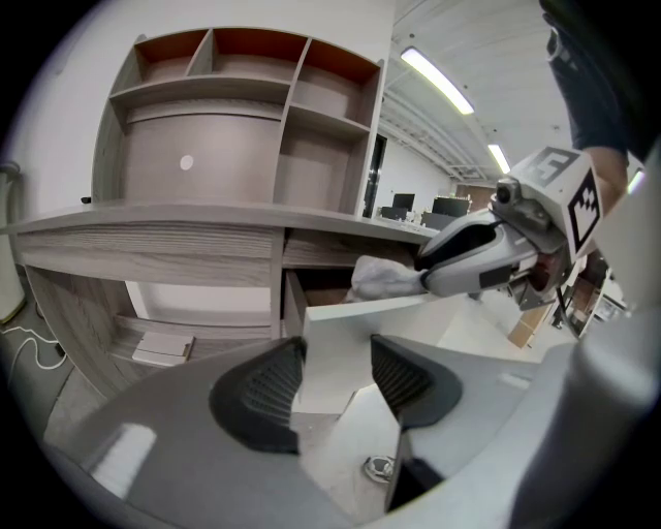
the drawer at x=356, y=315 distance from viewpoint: 8.9 centimeters.
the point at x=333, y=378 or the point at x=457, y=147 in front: The point at x=333, y=378.
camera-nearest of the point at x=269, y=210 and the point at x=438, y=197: The point at x=269, y=210.
